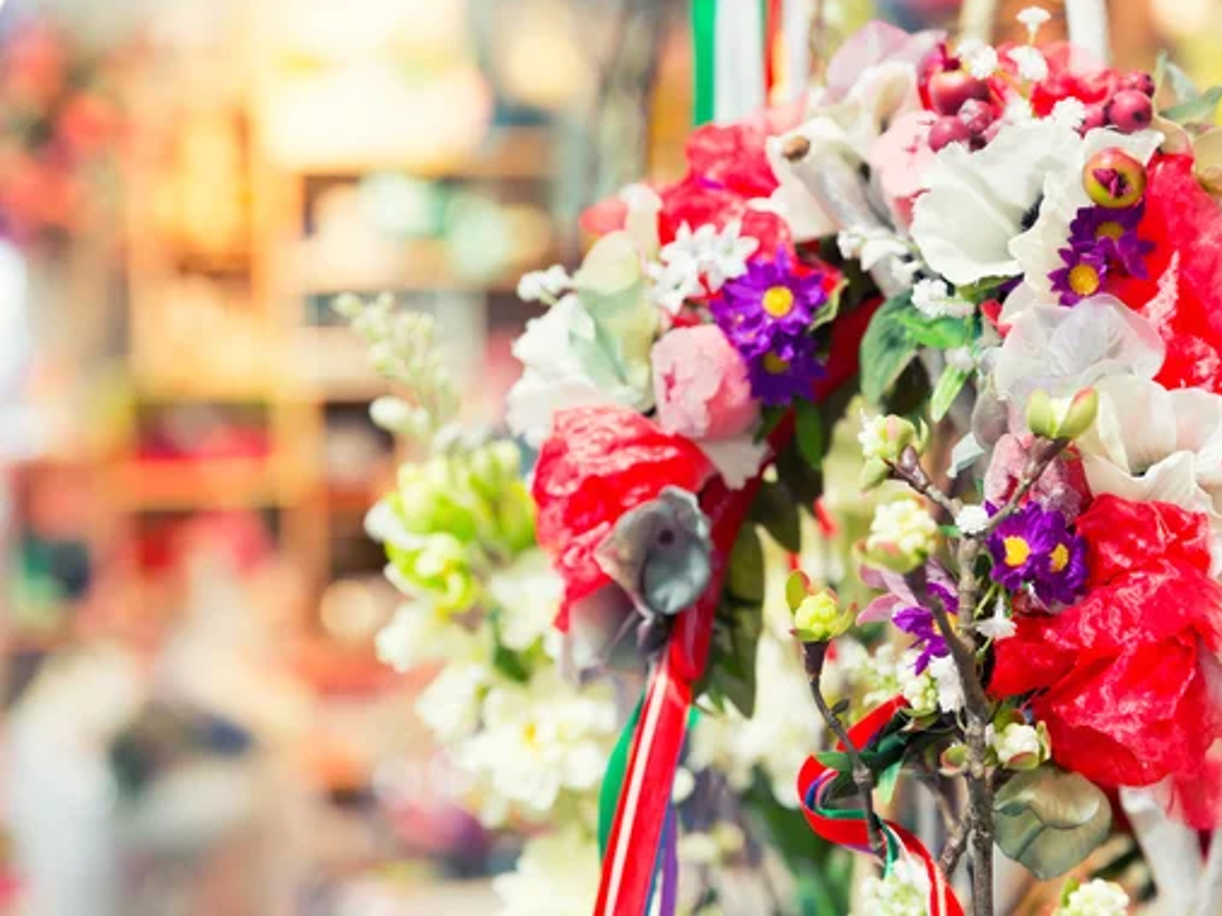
The distance between the lens and the flower stem at [859, 767] is seventy-eight centimetres.
